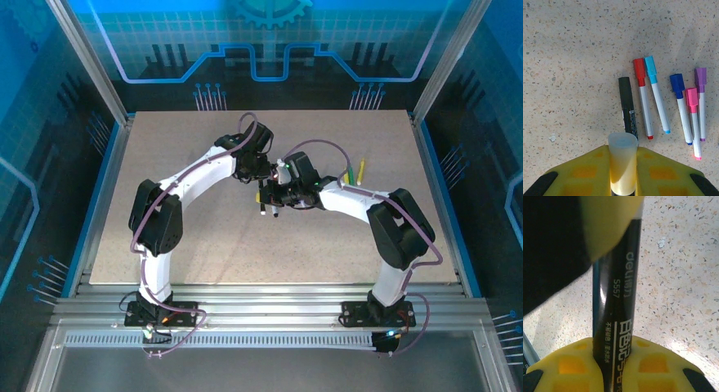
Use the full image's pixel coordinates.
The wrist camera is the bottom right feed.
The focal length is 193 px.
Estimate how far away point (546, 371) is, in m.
0.061
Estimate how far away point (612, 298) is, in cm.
6.2
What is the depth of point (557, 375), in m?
0.060
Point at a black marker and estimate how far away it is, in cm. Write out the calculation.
Pixel: (618, 303)
Opposite edges: (593, 294), (635, 298)
Apparent span = sqrt((635 - 593)^2 + (298 - 294)^2) = 42 px
Actual span: about 1.4 cm
Depth = focal length * actual span / apparent span = 193 * 1.4 / 42 = 6.4 cm
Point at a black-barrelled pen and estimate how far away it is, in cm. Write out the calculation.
Pixel: (616, 318)
Opposite edges: (596, 295), (635, 298)
Apparent span = sqrt((635 - 596)^2 + (298 - 295)^2) = 39 px
Actual span: about 1.3 cm
Depth = focal length * actual span / apparent span = 193 * 1.3 / 39 = 6.4 cm
